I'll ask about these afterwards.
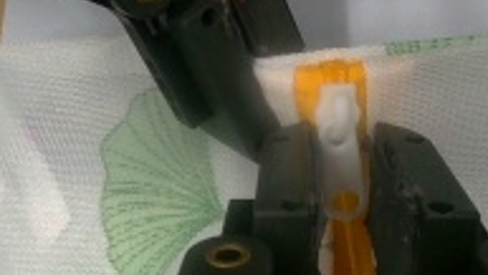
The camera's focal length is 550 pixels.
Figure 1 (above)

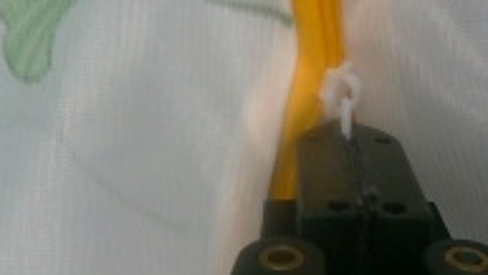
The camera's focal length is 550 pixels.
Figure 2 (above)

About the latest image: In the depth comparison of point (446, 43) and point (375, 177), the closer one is point (375, 177).
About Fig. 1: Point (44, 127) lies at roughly 14.1 centimetres from the camera.
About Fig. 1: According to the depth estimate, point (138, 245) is 13.3 centimetres from the camera.
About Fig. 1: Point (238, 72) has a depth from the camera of 9.8 centimetres.
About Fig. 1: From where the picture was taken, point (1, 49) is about 14.4 centimetres away.
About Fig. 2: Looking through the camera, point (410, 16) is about 10.8 centimetres away.
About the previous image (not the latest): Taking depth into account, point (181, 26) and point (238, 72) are 1.3 centimetres apart.
